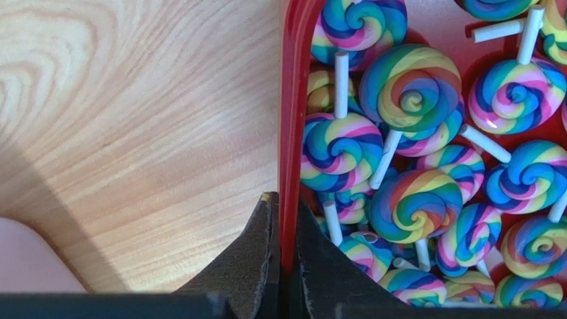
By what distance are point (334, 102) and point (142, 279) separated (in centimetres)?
14.7

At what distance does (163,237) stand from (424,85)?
0.140m

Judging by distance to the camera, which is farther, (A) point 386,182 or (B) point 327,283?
(A) point 386,182

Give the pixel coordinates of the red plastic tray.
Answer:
(289, 40)

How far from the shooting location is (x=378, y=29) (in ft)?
0.414

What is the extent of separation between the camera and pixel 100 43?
177 millimetres

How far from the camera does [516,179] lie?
15.5 cm

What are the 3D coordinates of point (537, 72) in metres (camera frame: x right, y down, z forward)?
(0.074, -0.025, 0.137)

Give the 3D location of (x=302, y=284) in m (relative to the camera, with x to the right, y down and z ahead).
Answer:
(0.003, 0.021, 0.081)

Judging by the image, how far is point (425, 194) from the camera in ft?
0.491

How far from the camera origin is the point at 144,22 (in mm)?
170

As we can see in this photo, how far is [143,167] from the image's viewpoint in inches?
7.92

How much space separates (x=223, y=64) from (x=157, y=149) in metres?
0.047

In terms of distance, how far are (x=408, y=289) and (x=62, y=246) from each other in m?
0.161

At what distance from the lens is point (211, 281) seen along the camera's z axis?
0.081 m

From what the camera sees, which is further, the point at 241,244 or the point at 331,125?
the point at 331,125

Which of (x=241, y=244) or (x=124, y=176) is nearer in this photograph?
(x=241, y=244)

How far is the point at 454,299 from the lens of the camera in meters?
0.177
